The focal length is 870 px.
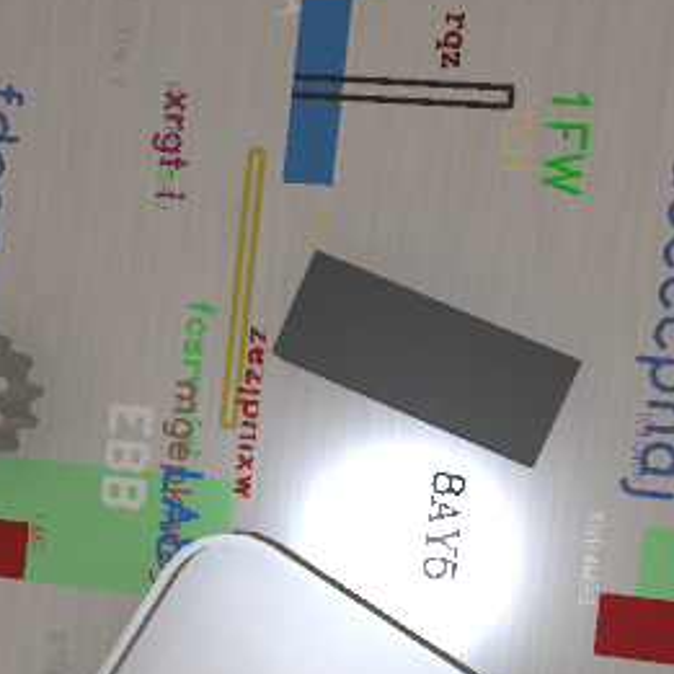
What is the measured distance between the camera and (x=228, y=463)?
23.9cm

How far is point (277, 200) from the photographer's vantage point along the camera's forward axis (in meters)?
0.249

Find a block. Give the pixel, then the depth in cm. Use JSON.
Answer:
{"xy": [427, 357], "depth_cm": 22.2}

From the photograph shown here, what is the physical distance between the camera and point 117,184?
0.255 metres

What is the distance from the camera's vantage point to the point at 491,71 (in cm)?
24.7

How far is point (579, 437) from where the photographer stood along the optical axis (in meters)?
0.230

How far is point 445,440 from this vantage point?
233mm

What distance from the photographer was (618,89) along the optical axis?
0.243 metres

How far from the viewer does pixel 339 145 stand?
0.249 metres

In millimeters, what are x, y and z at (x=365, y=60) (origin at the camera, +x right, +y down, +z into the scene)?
(8, -73, 252)
